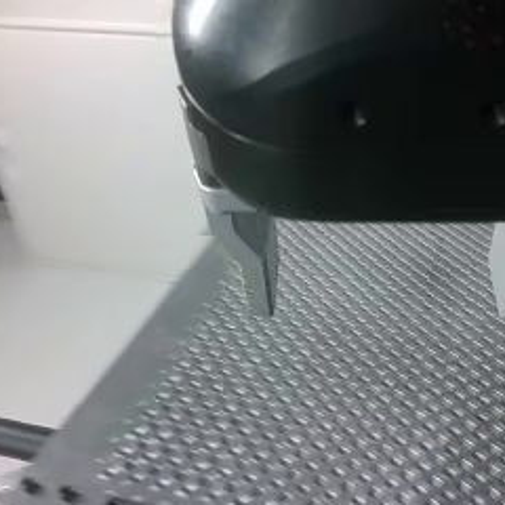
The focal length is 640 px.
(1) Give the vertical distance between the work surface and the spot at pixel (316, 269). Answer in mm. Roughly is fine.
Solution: 0
